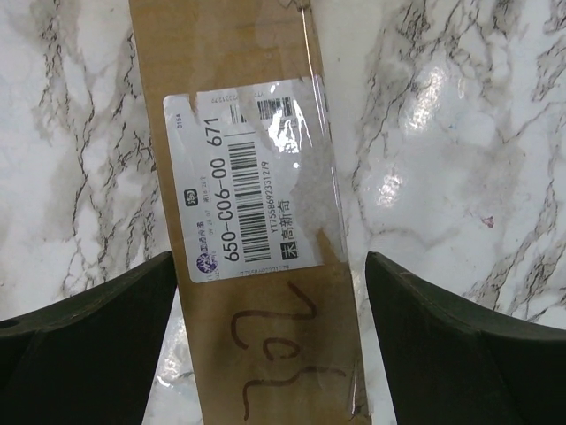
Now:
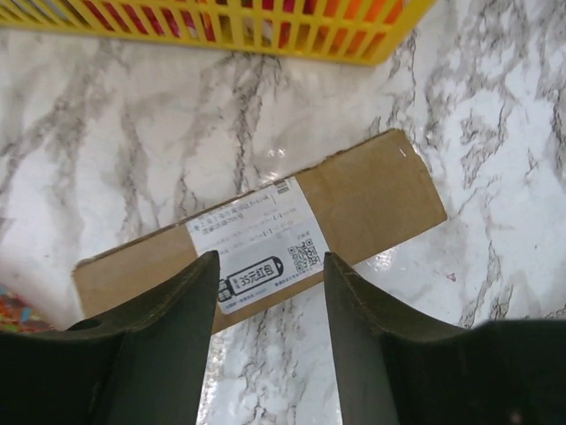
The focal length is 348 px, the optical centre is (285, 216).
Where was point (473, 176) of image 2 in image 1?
[549, 84]
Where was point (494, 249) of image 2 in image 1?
[555, 191]
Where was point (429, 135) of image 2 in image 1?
[499, 13]
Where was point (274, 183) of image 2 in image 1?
moved
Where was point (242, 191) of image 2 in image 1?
hidden
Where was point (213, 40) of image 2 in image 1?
out of view
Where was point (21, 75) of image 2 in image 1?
out of view
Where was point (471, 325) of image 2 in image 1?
[501, 287]
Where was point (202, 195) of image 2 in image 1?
hidden
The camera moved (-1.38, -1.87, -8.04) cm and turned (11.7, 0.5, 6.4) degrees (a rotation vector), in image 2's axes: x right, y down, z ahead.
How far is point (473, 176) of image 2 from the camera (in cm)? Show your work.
Same point in image 1: (549, 84)
Lens distortion: small
Without the rotation = (549, 84) rotated by (-11.7, -0.5, -6.4) degrees = (517, 135)
Parallax in x = 517 − 473 = 44 px
Pixels from centre = 517 − 285 = 232 px
Depth = (focal length × move right − pixels from centre × move ahead) / parallax = (348 × (-1.38) − 232 × (-8.04)) / 44 = (-480.24 − (-1865.28)) / 44 = 1385.04 / 44 = 31.5 cm
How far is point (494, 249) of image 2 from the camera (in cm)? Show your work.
Same point in image 1: (555, 191)
Lens distortion: small
Without the rotation = (555, 191) rotated by (-11.7, -0.5, -6.4) degrees = (549, 232)
Parallax in x = 549 − 494 = 55 px
Pixels from centre = 549 − 285 = 264 px
Depth = (focal length × move right − pixels from centre × move ahead) / parallax = (348 × (-1.38) − 264 × (-8.04)) / 55 = (-480.24 − (-2122.56)) / 55 = 1642.32 / 55 = 29.9 cm
